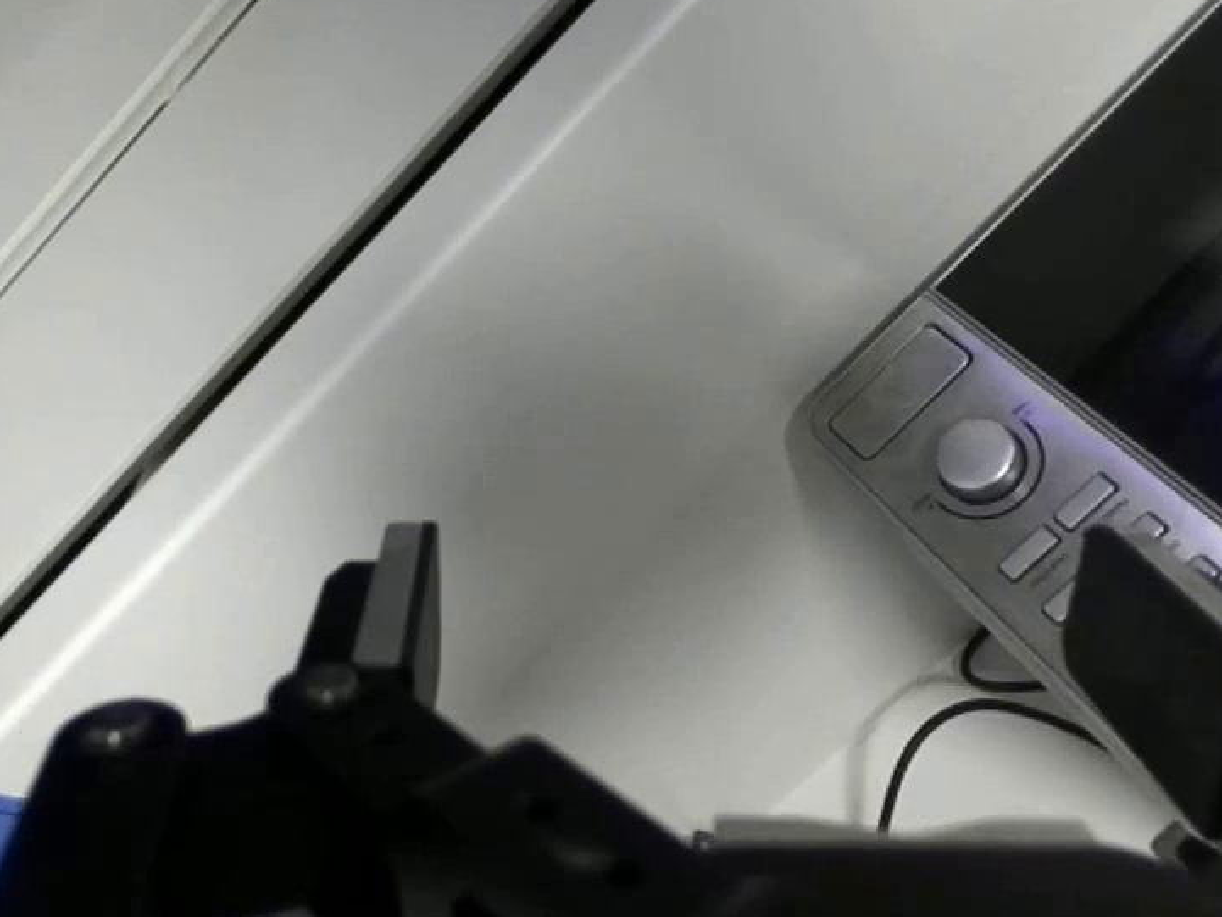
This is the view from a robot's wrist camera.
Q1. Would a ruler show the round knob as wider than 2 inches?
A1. no

